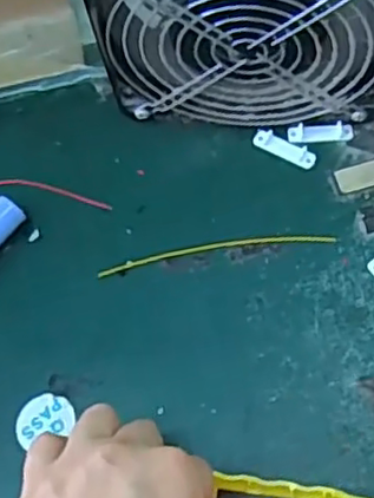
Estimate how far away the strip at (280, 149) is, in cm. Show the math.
Edges: (254, 134), (315, 164)
Physical span ≈ 3.9 cm
Apparent span = sqrt((315 - 254)^2 + (164 - 134)^2) = 68 px
Focal length ≈ 750 px
Depth = focal length * physical span / apparent span = 750 * 3.9 / 68 = 43.0 cm
